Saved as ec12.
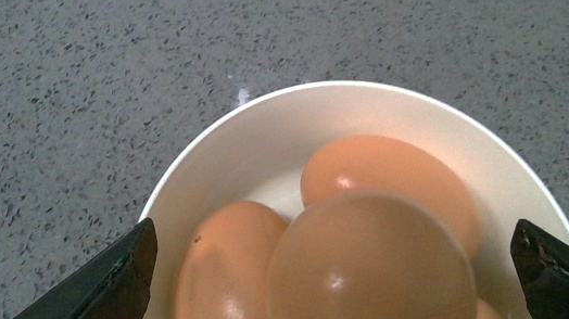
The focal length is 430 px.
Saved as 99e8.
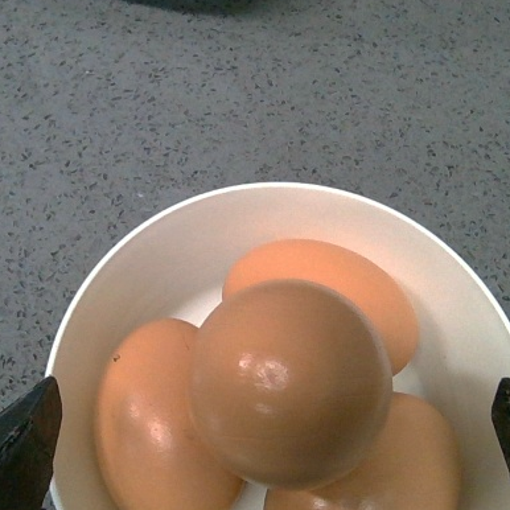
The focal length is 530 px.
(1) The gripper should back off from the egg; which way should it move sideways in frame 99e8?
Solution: right
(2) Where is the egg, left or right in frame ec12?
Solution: right
